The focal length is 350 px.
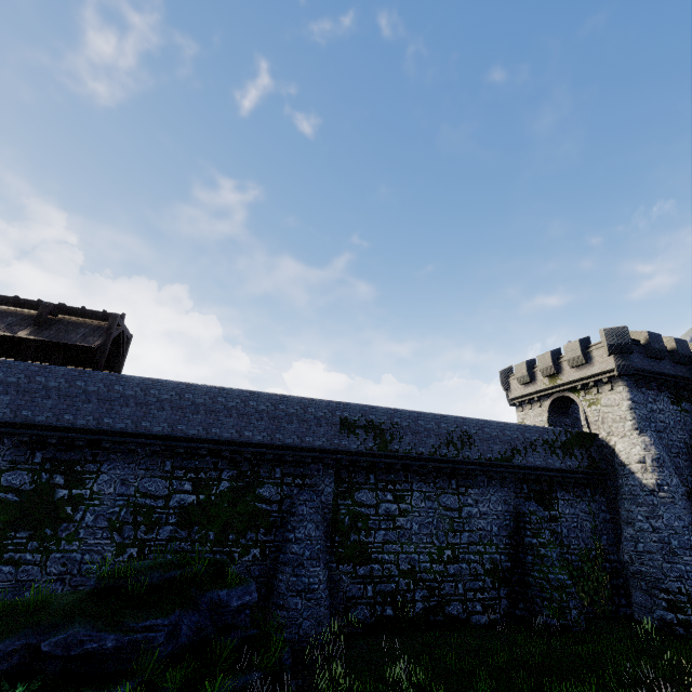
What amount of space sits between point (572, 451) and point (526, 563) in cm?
795

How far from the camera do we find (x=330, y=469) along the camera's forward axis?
706 inches

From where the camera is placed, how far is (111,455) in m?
15.3

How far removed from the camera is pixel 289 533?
1581cm

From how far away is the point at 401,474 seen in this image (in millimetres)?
19000

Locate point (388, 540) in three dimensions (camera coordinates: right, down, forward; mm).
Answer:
(2172, 9869, 17594)

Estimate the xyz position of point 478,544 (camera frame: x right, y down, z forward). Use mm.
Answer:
(7250, 10859, 18938)

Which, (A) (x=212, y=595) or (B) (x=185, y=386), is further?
(B) (x=185, y=386)

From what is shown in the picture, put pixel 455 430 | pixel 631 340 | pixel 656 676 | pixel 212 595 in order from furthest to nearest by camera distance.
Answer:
pixel 631 340, pixel 455 430, pixel 656 676, pixel 212 595

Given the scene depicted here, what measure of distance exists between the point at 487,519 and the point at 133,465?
18.5m

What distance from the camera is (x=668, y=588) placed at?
18172mm

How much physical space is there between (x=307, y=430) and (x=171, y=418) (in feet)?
21.1

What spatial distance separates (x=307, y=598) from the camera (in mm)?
14234

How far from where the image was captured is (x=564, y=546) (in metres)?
20.5

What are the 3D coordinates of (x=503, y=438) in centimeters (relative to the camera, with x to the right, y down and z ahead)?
(966, 567, 2123)

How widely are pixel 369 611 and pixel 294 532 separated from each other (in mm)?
5226

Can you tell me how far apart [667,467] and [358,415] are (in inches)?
725

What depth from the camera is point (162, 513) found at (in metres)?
15.1

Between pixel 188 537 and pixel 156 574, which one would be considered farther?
pixel 188 537

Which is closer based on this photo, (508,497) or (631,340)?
(508,497)

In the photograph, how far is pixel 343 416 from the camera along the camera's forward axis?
18.6m

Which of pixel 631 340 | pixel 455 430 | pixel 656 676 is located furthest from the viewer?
pixel 631 340

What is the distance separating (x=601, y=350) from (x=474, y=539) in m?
15.6
